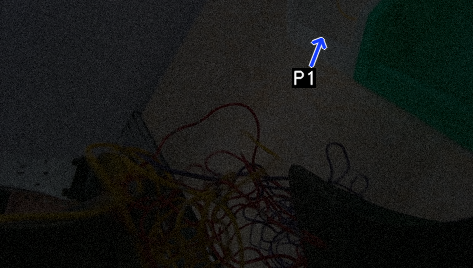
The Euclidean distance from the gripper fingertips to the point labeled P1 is 203 millimetres.
